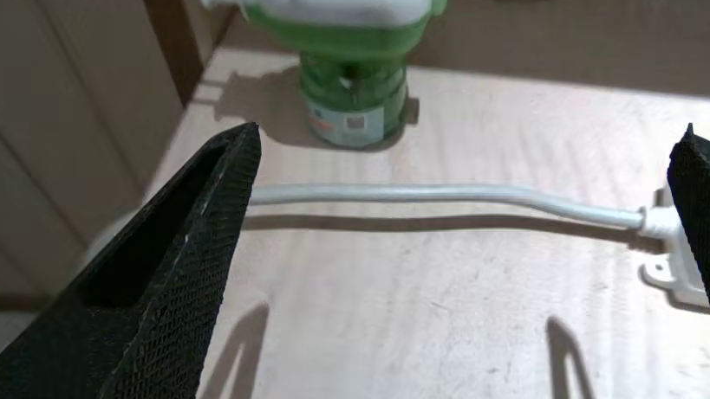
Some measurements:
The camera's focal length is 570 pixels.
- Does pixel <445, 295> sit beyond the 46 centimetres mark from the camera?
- no
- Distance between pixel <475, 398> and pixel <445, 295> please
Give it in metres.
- roughly 0.036 metres
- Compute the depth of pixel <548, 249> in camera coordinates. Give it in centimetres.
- roughly 20.5 centimetres
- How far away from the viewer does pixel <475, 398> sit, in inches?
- roughly 7.0 inches
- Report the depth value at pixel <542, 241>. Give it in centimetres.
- roughly 20.7 centimetres
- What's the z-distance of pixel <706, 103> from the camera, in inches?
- roughly 9.6 inches
